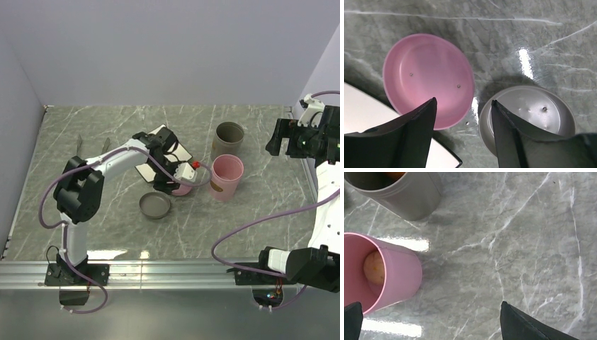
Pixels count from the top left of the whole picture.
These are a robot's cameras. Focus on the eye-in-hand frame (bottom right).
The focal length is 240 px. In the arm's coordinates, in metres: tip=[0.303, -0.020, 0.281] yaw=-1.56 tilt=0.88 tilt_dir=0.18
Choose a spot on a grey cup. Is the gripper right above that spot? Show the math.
Grey cup: at (387, 175)
Going straight down, the gripper lands at: (469, 286)
Offset right in the image ≈ -0.129 m
Offset up in the image ≈ 0.182 m
Image right, in the arm's axes = (cos(yaw), sin(yaw)) = (cos(-1.56), sin(-1.56)) = (0.011, -1.000)
Image up, in the arm's axes = (-sin(yaw), cos(yaw)) = (1.000, 0.011)
Move = offset right × image right + offset up × image up = -0.129 × (0.011, -1.000) + 0.182 × (1.000, 0.011) = (0.181, 0.131) m
New position = tip + move = (0.303, -0.020) + (0.181, 0.131) = (0.484, 0.111) m
Distance to move = √(0.181² + 0.131²) = 0.223 m
Lined up (within 0.02 m)? 0.223 ≥ 0.02, so no
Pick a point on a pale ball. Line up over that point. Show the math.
Pale ball: at (375, 268)
Going straight down, the gripper lands at: (469, 286)
Offset right in the image ≈ -0.156 m
Offset up in the image ≈ 0.031 m
Image right, in the arm's axes = (cos(yaw), sin(yaw)) = (cos(-1.56), sin(-1.56)) = (0.011, -1.000)
Image up, in the arm's axes = (-sin(yaw), cos(yaw)) = (1.000, 0.011)
Move = offset right × image right + offset up × image up = -0.156 × (0.011, -1.000) + 0.031 × (1.000, 0.011) = (0.029, 0.156) m
New position = tip + move = (0.303, -0.020) + (0.029, 0.156) = (0.332, 0.136) m
Distance to move = √(0.029² + 0.156²) = 0.159 m
Lined up before the move (within 0.02 m)? 0.159 ≥ 0.02, so no
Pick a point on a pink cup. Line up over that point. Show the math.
Pink cup: at (360, 276)
Going straight down, the gripper lands at: (469, 286)
Offset right in the image ≈ -0.181 m
Offset up in the image ≈ 0.017 m
Image right, in the arm's axes = (cos(yaw), sin(yaw)) = (cos(-1.56), sin(-1.56)) = (0.011, -1.000)
Image up, in the arm's axes = (-sin(yaw), cos(yaw)) = (1.000, 0.011)
Move = offset right × image right + offset up × image up = -0.181 × (0.011, -1.000) + 0.017 × (1.000, 0.011) = (0.015, 0.181) m
New position = tip + move = (0.303, -0.020) + (0.015, 0.181) = (0.318, 0.161) m
Distance to move = √(0.015² + 0.181²) = 0.182 m
Lined up before the move (within 0.02 m)? 0.182 ≥ 0.02, so no
